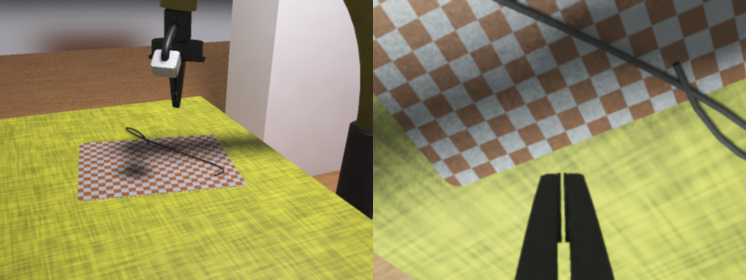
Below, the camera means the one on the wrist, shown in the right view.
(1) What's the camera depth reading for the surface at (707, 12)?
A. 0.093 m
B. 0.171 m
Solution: B. 0.171 m
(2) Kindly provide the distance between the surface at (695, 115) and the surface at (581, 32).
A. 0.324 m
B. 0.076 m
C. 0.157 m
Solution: B. 0.076 m
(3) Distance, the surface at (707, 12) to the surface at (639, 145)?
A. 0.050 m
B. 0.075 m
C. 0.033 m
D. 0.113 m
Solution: B. 0.075 m
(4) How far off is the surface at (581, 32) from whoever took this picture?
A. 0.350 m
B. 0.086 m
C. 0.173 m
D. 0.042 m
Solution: C. 0.173 m
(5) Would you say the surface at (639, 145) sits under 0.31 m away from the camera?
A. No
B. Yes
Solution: B. Yes
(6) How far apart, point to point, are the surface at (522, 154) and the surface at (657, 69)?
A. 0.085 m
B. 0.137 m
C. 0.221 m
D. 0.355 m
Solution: A. 0.085 m
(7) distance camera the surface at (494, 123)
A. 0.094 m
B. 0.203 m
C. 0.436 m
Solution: B. 0.203 m
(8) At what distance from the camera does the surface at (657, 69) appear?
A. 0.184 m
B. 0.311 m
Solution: A. 0.184 m
